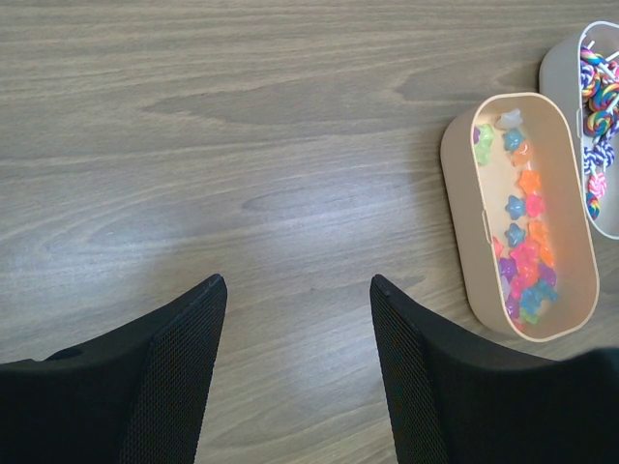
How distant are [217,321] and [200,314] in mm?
20

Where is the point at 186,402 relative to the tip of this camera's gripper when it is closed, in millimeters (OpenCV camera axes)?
(-28, 27, -46)

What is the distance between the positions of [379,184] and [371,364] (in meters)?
0.137

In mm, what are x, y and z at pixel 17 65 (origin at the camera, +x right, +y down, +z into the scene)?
(-173, -101, 220)

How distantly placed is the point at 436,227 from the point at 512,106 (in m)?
0.117

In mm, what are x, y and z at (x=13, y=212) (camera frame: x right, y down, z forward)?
(-172, -14, 215)

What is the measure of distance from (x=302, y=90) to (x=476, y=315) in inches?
8.83

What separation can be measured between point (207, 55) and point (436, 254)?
0.742ft

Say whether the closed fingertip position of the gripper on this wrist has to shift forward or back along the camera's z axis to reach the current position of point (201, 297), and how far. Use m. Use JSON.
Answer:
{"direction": "back", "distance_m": 0.030}

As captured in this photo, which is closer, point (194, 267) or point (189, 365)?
point (189, 365)

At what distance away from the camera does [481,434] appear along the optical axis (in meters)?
0.057

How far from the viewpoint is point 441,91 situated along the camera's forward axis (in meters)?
0.317

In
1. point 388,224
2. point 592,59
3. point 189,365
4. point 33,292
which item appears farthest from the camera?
point 592,59

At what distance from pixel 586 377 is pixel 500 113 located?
13.15 inches

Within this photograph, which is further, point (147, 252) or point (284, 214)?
point (284, 214)

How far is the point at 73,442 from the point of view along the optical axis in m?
0.060

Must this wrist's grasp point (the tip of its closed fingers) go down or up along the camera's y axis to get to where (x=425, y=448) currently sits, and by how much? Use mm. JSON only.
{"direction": "down", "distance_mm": 25}

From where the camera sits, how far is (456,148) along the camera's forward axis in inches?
11.23

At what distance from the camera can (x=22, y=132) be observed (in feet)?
0.719

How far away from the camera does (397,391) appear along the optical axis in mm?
102

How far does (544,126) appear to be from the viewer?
313 mm

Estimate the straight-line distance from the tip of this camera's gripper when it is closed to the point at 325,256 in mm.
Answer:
127

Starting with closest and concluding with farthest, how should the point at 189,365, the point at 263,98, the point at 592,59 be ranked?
the point at 189,365 < the point at 263,98 < the point at 592,59

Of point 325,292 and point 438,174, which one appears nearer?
point 325,292

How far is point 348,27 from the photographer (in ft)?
0.959

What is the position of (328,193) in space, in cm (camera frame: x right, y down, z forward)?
(1.2, -3.1, 27.9)

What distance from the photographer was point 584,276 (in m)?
0.310
